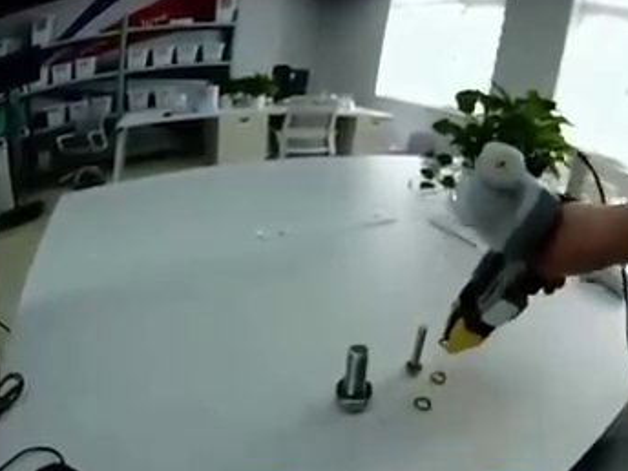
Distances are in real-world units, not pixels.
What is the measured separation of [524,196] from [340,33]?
641.5 centimetres

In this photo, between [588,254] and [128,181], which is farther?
[128,181]

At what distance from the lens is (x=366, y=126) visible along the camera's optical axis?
3.538 metres

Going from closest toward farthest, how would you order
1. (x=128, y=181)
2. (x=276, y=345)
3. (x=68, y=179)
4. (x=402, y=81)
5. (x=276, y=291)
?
(x=276, y=345), (x=276, y=291), (x=128, y=181), (x=68, y=179), (x=402, y=81)

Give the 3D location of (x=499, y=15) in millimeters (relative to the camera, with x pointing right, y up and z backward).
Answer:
(1789, 2480, -3318)

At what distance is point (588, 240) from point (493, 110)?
974 mm

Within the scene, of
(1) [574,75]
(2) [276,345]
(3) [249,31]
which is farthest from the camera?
(3) [249,31]

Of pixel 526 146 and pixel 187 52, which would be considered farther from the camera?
pixel 187 52

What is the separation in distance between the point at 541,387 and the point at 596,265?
0.209m

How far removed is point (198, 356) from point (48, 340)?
0.228 meters

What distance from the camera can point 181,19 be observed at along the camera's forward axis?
519.8 cm

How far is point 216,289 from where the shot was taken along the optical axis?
54.2cm

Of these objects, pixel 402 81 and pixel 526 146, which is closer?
pixel 526 146

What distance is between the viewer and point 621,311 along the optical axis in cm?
55.5

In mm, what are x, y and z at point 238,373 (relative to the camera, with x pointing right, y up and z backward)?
(-85, -143, -390)

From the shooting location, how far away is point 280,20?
5.738 metres

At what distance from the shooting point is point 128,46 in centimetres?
491.5

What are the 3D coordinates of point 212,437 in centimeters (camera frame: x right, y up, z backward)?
(-9.9, -17.7, -31.1)

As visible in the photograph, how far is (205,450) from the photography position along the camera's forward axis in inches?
11.69

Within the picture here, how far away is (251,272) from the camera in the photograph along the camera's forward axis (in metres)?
0.590

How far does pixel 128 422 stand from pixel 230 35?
631.8 centimetres

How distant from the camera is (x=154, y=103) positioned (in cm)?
490.5

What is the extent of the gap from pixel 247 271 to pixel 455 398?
0.361 metres
